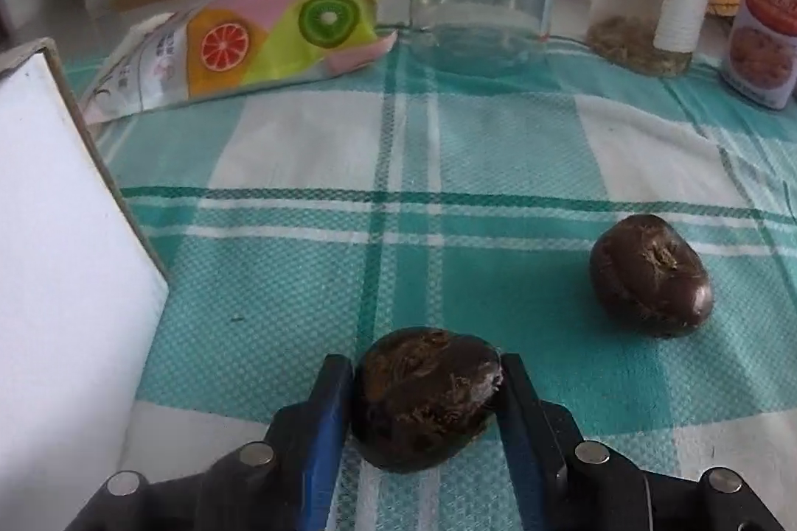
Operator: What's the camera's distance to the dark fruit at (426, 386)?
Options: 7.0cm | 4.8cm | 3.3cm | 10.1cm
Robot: 10.1cm
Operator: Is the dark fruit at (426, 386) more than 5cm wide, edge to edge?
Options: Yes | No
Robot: No
